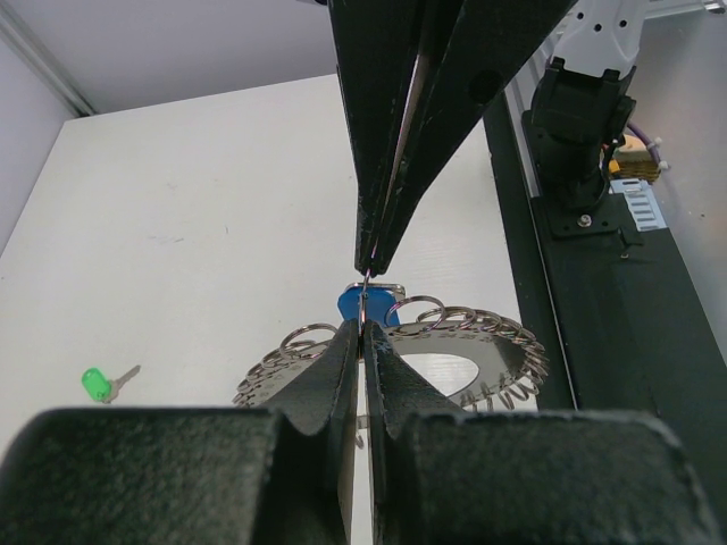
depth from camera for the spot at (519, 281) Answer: 476 millimetres
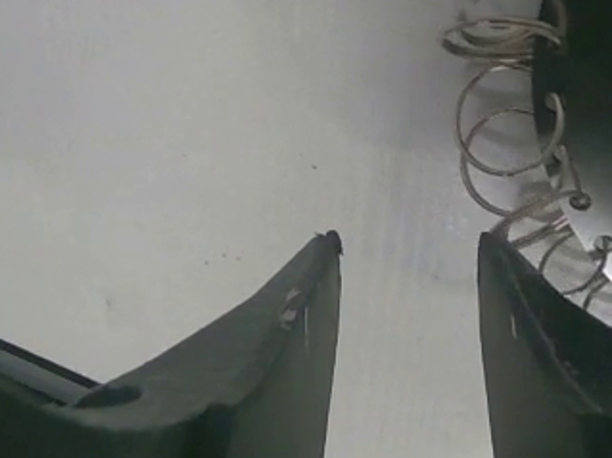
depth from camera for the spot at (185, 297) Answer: 232 millimetres
